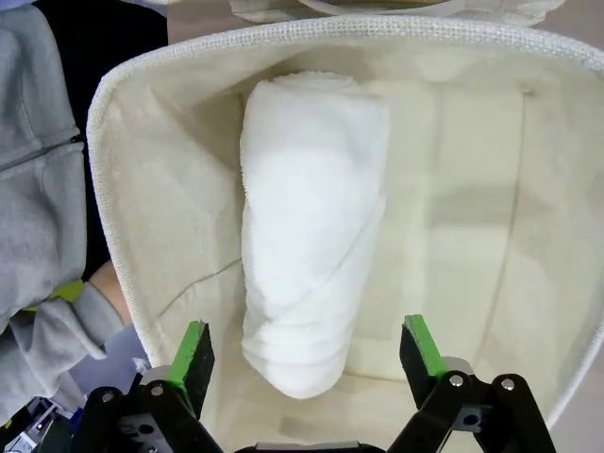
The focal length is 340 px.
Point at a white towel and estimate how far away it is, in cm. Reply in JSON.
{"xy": [311, 237], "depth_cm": 18.6}
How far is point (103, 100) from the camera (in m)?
0.119
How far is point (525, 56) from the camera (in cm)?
8.1
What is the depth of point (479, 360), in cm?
25.7
